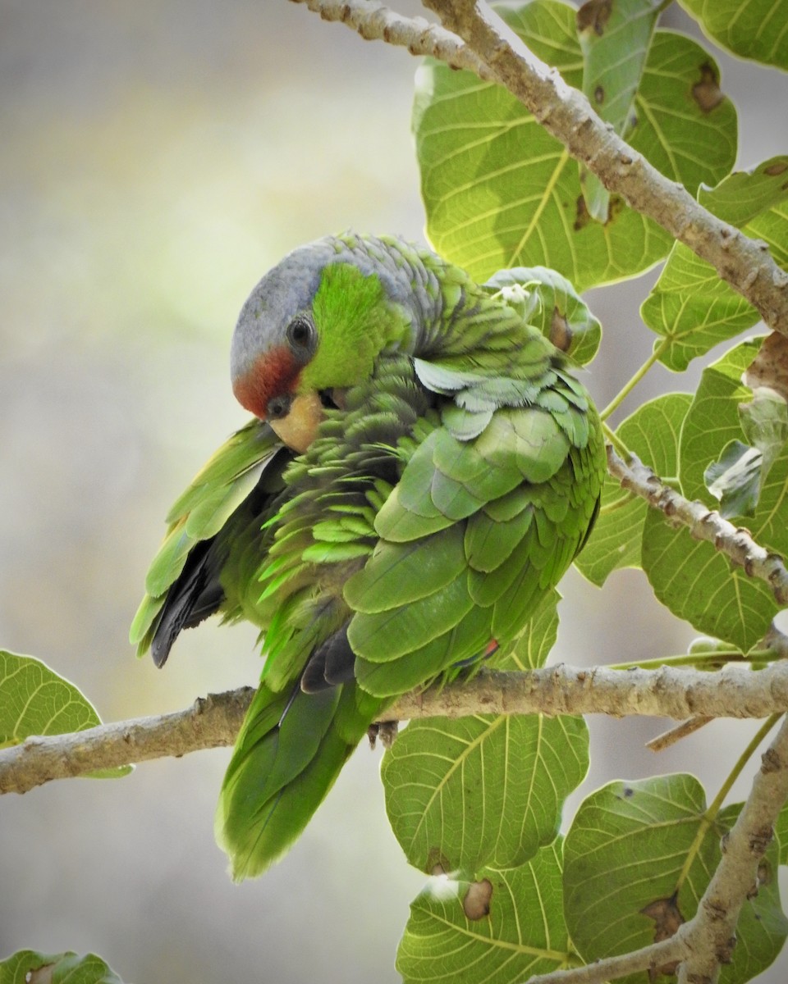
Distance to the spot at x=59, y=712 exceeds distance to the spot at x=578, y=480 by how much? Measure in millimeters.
75 mm.

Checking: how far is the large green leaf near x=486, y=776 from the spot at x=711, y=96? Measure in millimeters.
295 mm.

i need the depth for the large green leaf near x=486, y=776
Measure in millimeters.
586 mm.

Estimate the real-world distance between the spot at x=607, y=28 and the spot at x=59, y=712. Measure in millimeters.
334 mm.

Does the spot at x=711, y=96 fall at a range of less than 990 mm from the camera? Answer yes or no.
Yes.

